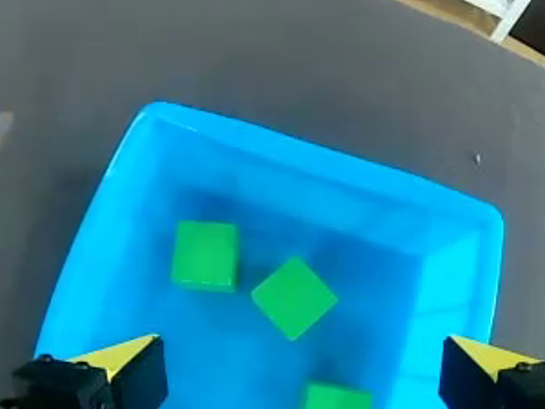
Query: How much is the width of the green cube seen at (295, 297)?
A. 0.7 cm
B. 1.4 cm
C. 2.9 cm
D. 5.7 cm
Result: C.
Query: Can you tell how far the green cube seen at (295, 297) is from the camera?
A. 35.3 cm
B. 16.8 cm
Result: B.
